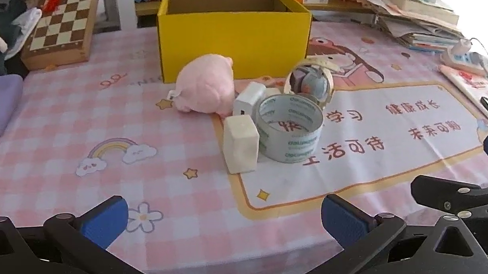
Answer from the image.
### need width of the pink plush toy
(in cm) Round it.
8 centimeters.

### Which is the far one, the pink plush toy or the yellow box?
The yellow box.

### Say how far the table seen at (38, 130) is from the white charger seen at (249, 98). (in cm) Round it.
32 centimeters.

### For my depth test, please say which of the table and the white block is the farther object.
The table.

